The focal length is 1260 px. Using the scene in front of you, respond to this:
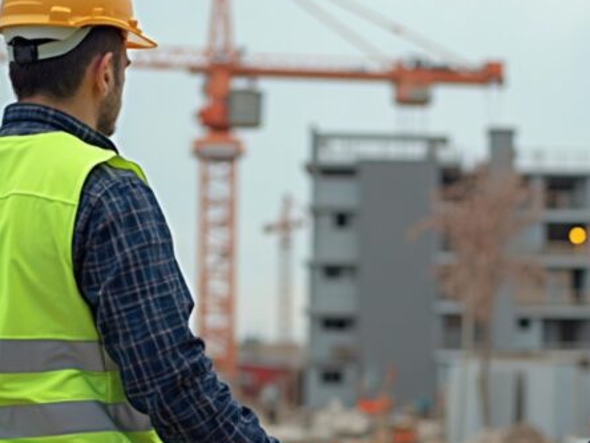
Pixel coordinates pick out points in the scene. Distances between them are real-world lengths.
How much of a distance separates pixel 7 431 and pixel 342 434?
1429 inches

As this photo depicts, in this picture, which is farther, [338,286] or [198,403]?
[338,286]

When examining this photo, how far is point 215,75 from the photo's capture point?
66.0 meters

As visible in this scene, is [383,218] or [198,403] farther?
[383,218]

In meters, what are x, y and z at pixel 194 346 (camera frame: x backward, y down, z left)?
(-2.76, 0.27, 0.21)

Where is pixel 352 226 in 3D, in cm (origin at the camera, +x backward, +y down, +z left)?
(-6186, 26, -283)

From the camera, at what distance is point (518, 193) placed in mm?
57446

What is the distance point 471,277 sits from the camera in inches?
2152

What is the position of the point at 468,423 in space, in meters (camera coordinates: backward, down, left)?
(-40.90, 6.58, -5.64)

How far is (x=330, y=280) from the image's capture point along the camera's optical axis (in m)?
62.1

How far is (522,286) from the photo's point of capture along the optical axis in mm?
60870

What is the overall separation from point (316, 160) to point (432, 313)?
9479 mm

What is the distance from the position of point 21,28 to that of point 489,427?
37573mm

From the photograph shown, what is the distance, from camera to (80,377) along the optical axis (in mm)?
2728

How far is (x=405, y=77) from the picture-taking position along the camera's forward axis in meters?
67.7

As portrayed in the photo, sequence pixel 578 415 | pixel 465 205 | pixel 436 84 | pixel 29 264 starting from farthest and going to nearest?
pixel 436 84 → pixel 465 205 → pixel 578 415 → pixel 29 264

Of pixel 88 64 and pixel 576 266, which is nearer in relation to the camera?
pixel 88 64

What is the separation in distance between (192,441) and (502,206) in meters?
54.3

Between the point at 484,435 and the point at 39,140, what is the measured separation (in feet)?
109

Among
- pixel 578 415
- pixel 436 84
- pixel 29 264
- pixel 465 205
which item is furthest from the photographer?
pixel 436 84

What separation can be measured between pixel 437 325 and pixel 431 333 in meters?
0.58

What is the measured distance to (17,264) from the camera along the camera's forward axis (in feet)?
8.91

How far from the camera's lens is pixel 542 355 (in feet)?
157
